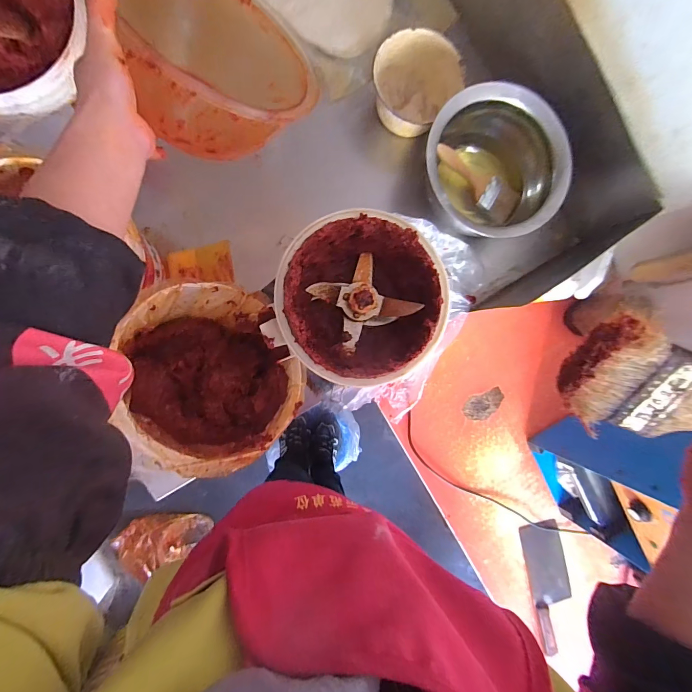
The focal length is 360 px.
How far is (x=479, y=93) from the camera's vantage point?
1.965ft

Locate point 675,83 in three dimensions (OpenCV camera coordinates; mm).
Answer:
(457, -365, 500)

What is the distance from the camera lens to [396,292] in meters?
0.517

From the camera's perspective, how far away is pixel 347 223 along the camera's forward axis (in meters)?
0.436

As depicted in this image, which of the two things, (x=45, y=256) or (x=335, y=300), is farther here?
(x=335, y=300)

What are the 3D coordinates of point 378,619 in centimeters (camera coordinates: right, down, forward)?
(1.8, 14.7, 19.5)

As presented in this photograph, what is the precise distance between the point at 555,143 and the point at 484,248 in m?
0.209

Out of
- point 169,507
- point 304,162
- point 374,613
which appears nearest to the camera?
point 374,613

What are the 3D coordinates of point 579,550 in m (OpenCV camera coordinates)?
(0.592, 0.518, 0.913)

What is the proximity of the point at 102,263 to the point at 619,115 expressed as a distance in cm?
75.7

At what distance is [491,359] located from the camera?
83.6 centimetres

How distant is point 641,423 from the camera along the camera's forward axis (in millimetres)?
252

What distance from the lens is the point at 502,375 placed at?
2.743 ft

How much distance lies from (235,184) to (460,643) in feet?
2.386

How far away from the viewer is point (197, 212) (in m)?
0.665

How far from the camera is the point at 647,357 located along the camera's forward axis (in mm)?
231

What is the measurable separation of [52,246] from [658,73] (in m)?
0.753

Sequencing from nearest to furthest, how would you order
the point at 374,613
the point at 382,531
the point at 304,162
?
the point at 374,613, the point at 382,531, the point at 304,162

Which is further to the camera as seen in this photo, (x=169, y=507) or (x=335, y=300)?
(x=169, y=507)

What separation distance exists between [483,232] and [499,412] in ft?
1.384

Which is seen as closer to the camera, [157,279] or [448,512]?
[157,279]

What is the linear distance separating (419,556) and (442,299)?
283 mm

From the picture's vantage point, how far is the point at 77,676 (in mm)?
159
